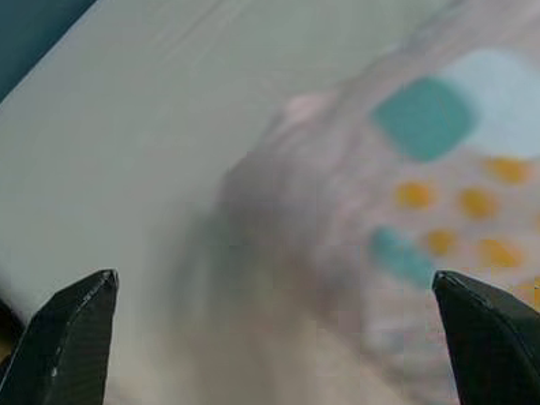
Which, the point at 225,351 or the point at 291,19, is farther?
the point at 291,19

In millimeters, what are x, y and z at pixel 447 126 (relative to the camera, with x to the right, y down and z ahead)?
(78, -34, 247)

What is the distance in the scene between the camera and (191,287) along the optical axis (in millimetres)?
378

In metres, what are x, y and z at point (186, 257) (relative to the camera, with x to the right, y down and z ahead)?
(-0.062, 0.040, 0.392)

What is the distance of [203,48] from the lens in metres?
0.517

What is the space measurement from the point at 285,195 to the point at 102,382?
7.87 inches

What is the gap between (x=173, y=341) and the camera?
360 mm

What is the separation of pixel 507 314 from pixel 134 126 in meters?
0.427

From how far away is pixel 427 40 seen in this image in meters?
0.281

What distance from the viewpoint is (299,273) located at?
28.9cm

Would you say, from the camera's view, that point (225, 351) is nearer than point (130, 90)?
Yes

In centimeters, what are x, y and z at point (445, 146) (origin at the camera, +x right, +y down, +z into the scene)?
(7.6, -2.4, 24.4)

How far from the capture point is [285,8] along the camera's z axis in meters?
0.524

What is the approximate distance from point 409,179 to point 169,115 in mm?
284

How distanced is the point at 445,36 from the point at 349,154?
7.6 cm

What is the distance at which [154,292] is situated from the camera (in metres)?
0.383

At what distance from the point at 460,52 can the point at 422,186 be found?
0.071 meters

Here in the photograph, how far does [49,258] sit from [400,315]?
0.294 metres

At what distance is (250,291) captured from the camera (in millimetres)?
367

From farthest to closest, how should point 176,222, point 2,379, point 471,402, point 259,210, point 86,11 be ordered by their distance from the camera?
point 86,11
point 176,222
point 259,210
point 471,402
point 2,379

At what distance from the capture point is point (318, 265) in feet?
0.892

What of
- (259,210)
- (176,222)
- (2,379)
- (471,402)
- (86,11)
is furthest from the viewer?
(86,11)

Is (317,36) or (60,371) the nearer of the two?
(60,371)
